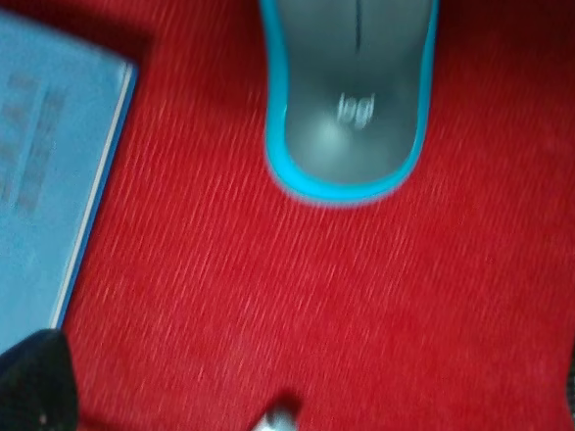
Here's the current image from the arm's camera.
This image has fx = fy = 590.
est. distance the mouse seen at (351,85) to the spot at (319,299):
8.4 centimeters
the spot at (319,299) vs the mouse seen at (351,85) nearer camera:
The mouse seen at (351,85)
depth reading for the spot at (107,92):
19.9 centimeters
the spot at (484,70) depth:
21.2 centimeters
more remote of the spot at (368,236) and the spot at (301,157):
The spot at (368,236)
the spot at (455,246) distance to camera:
22.4 centimeters
